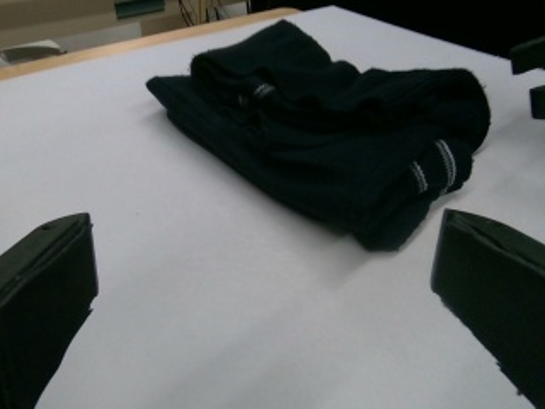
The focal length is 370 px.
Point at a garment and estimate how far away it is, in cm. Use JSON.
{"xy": [341, 145], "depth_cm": 23.7}
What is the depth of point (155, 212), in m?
0.246
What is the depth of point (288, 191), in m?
0.234
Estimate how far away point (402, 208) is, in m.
0.224
